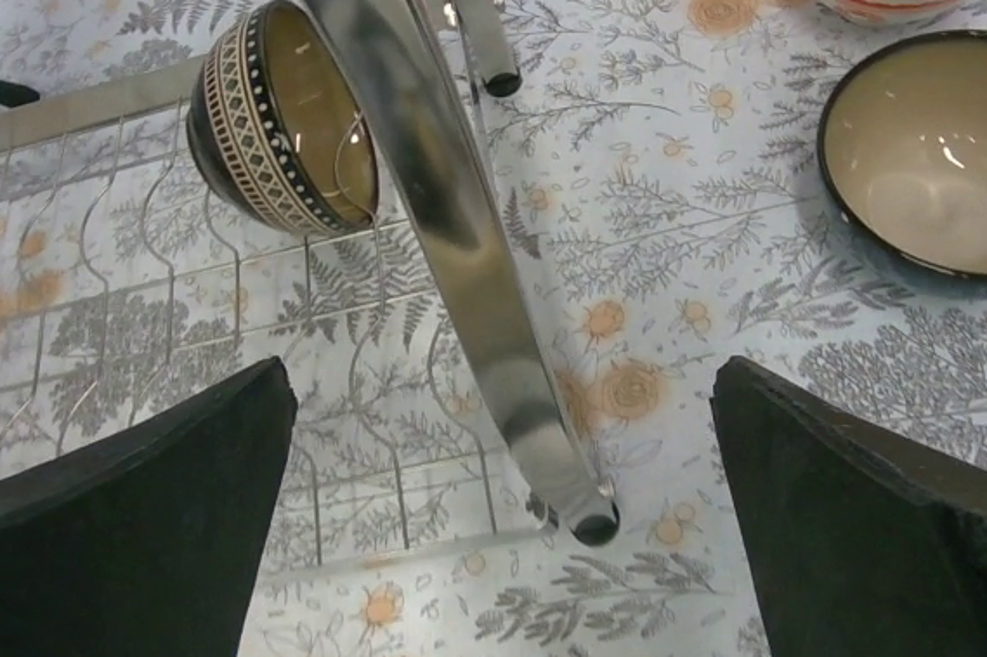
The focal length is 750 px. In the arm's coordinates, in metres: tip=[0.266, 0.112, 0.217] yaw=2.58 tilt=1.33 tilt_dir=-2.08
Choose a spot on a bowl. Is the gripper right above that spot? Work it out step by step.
Bowl: at (986, 144)
Going straight down, the gripper lands at: (571, 473)
Gap right in the image ≈ 0.189 m
Gap up in the image ≈ 0.156 m
Image right, in the arm's axes = (cos(yaw), sin(yaw)) = (cos(2.58), sin(2.58)) = (-0.846, 0.533)
Image up, in the arm's axes = (-sin(yaw), cos(yaw)) = (-0.533, -0.846)
Move = gap right × image right + gap up × image up = 0.189 × (-0.846, 0.533) + 0.156 × (-0.533, -0.846) = (-0.243, -0.031) m
New position = tip + move = (0.266, 0.112) + (-0.243, -0.031) = (0.023, 0.081) m
Length of the move = √((-0.243)² + (-0.031)²) = 0.245 m
Lined up (within 0.02 m)? 0.245 ≥ 0.02, so no
